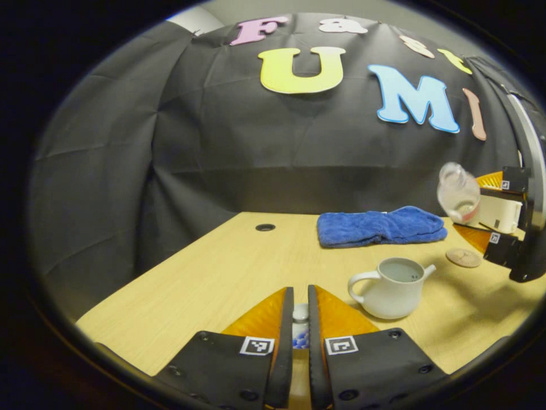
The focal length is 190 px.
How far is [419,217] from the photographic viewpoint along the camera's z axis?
419mm

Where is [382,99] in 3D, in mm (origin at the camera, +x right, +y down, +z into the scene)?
(379, -452, 473)

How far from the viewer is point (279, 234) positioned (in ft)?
1.574

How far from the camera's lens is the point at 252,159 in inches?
24.48

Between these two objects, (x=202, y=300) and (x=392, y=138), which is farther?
(x=392, y=138)

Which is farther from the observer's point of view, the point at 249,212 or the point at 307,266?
the point at 249,212

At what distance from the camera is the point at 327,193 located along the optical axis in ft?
2.006

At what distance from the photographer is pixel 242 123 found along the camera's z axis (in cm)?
59.1

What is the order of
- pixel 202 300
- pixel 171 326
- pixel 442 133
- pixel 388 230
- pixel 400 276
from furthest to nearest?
pixel 442 133, pixel 388 230, pixel 202 300, pixel 400 276, pixel 171 326

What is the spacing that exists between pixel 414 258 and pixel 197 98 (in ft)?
3.009

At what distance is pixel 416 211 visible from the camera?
444 mm

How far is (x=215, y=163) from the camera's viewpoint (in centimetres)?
64.7

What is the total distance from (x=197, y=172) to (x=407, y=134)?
0.809 meters

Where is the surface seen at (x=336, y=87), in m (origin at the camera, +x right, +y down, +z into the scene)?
(0.210, -0.487, 0.503)

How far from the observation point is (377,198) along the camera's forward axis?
57.0 centimetres

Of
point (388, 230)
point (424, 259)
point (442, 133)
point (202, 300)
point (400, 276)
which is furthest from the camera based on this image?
point (442, 133)

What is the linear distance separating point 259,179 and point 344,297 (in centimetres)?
52.0

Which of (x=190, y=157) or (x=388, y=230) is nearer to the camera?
(x=388, y=230)

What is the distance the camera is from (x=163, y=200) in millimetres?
712

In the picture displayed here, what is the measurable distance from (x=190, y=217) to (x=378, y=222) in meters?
0.700

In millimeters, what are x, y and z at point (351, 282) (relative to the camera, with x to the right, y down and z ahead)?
(87, 101, 177)

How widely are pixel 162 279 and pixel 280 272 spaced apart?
0.218 meters

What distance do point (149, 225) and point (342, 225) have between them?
81.2cm
